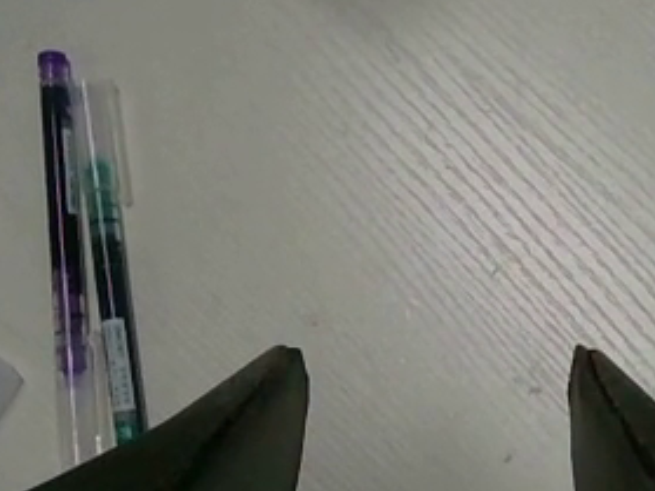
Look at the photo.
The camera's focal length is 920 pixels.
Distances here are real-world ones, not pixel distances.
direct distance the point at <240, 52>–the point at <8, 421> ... 14 cm
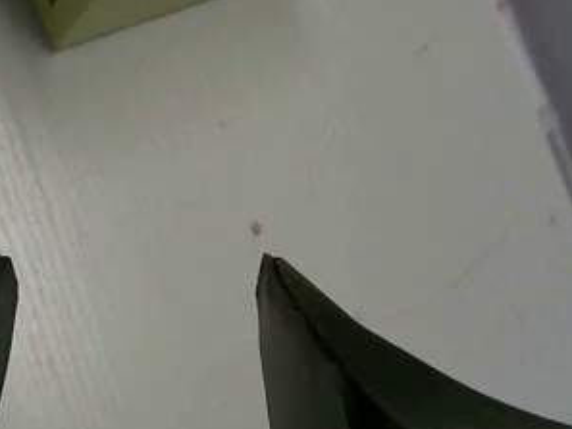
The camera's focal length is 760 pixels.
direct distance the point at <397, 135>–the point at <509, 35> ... 12 cm
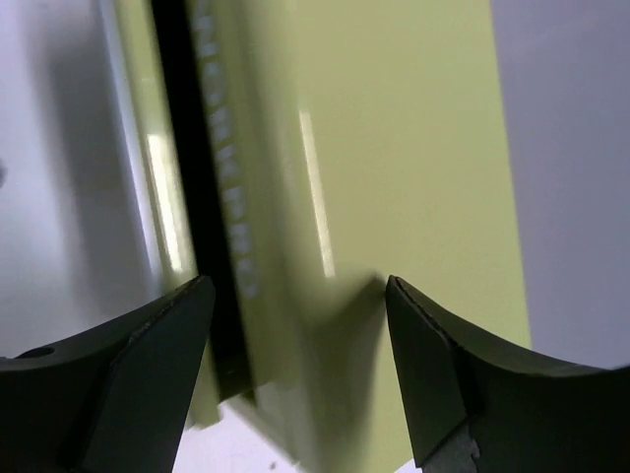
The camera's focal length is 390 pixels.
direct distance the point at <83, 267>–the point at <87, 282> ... 1 cm
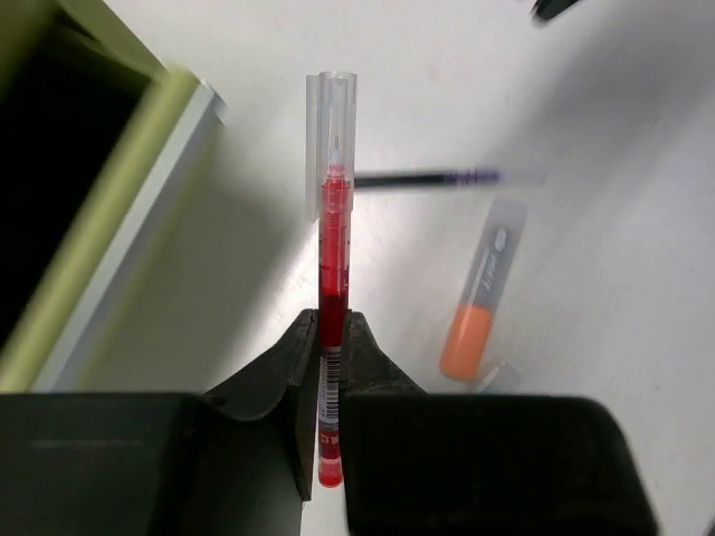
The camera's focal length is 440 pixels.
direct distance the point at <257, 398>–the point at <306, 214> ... 23 cm
